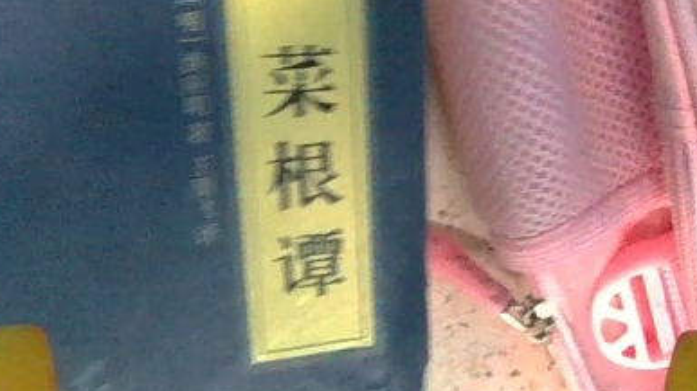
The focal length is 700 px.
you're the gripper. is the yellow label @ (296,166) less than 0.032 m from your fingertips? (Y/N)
N
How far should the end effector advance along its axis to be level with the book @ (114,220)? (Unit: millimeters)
Approx. 61 mm.
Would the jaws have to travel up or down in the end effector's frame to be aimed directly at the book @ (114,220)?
Move down.
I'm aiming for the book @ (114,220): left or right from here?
I'd say left.
